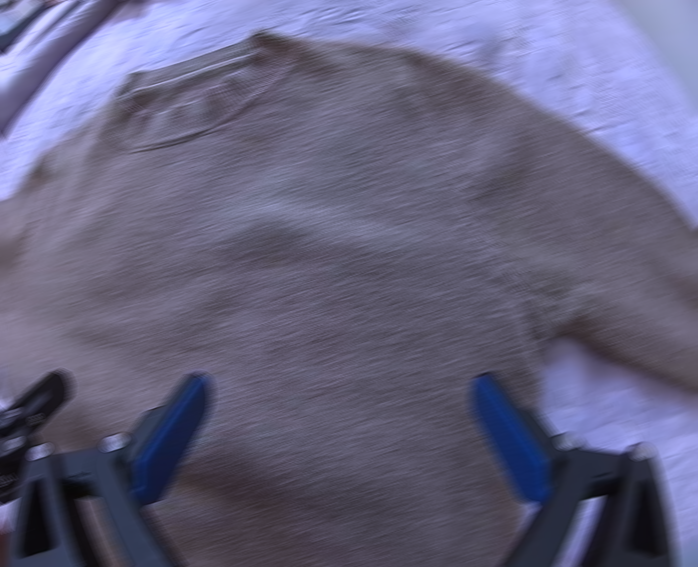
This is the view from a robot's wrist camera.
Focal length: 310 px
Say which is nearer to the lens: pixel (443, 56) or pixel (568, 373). pixel (568, 373)
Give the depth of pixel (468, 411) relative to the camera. 133 millimetres
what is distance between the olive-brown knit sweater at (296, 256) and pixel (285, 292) 18 millimetres
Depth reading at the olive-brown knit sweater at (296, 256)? 146 millimetres
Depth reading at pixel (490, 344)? 139 millimetres
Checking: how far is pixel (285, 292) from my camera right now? 144 millimetres
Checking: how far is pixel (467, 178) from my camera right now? 146 millimetres
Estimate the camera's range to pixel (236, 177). 156 millimetres
